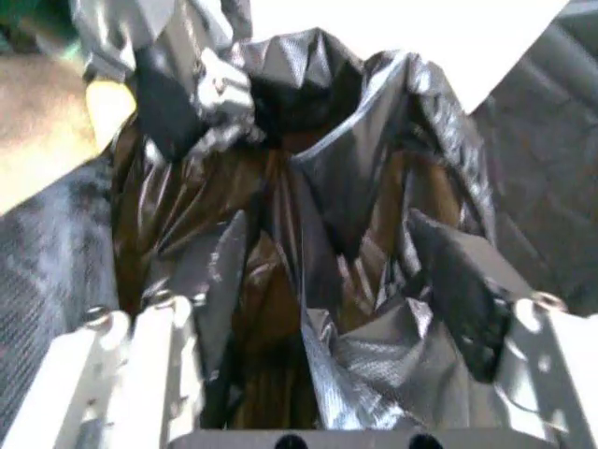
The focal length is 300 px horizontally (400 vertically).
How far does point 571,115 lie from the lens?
26.2cm

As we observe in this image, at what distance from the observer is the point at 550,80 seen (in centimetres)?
26.5

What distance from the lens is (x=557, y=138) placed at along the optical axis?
27.3 centimetres

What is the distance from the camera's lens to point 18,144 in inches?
18.23

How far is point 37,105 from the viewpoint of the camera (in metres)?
0.497

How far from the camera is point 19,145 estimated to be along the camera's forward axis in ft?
1.519

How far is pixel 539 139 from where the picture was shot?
0.925 feet

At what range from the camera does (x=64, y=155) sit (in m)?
0.487

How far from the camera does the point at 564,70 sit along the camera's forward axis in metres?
0.257
